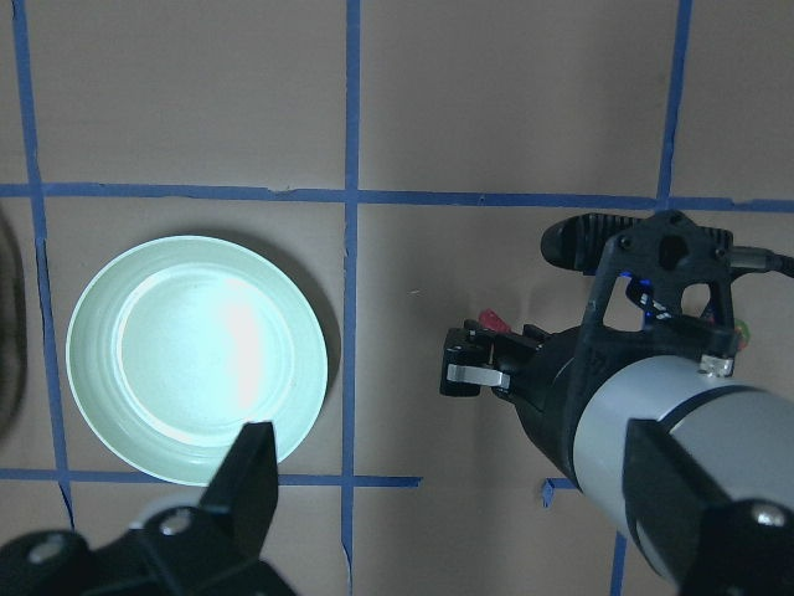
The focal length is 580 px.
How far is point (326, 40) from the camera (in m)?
0.415
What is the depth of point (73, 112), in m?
0.423
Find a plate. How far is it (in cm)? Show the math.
Pixel: (194, 342)
Edge pixels: (74, 395), (316, 319)
Apparent size = √((316 − 74)² + (395 − 319)²) = 254 px
Physical size ≈ 19.2 cm
Distance from the camera = focal length × physical size / apparent size = 580 × 19.2 / 254 = 43.8 cm
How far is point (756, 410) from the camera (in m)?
0.200
